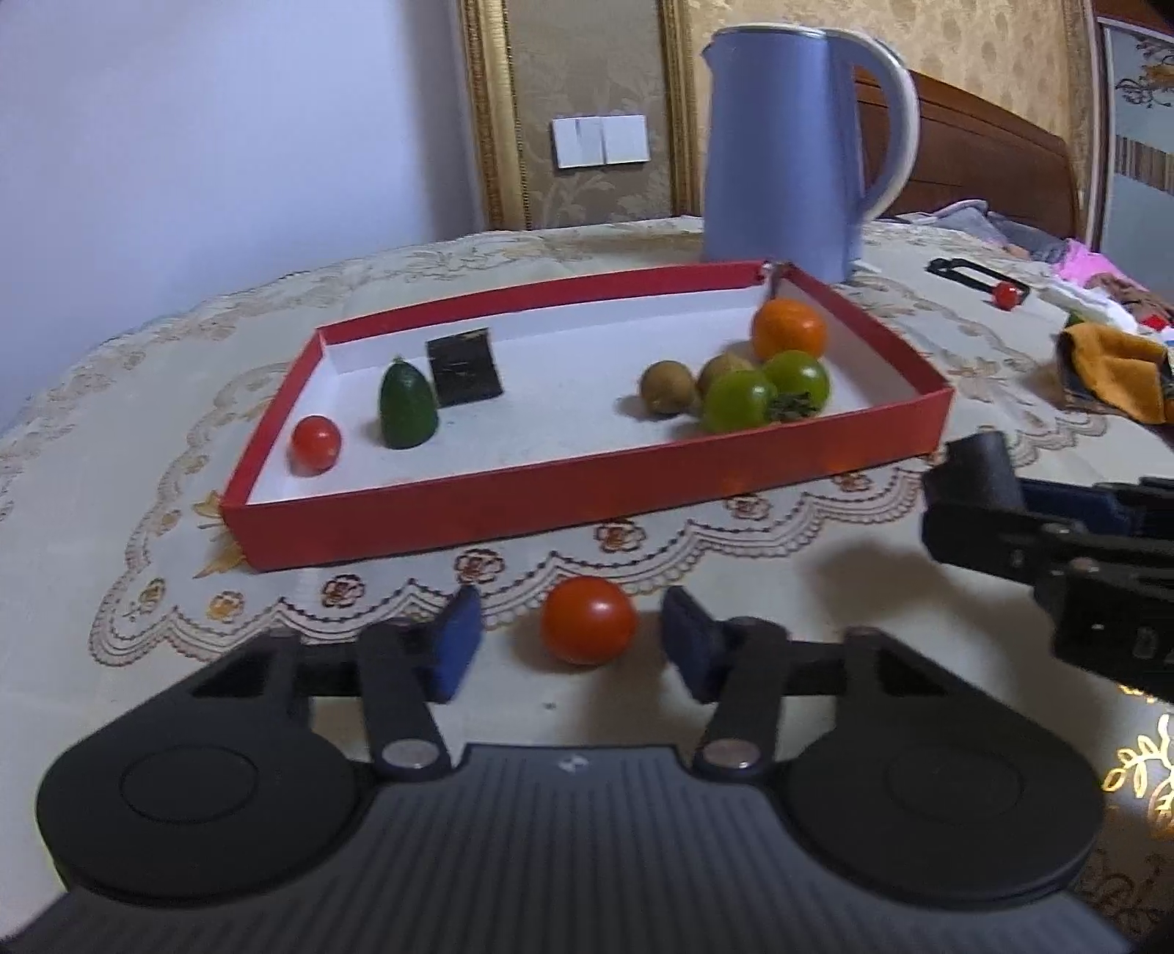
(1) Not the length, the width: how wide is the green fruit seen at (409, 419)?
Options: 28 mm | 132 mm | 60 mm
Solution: 28 mm
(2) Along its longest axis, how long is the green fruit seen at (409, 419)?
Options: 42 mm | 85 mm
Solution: 42 mm
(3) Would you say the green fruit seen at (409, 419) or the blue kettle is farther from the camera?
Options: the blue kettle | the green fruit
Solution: the blue kettle
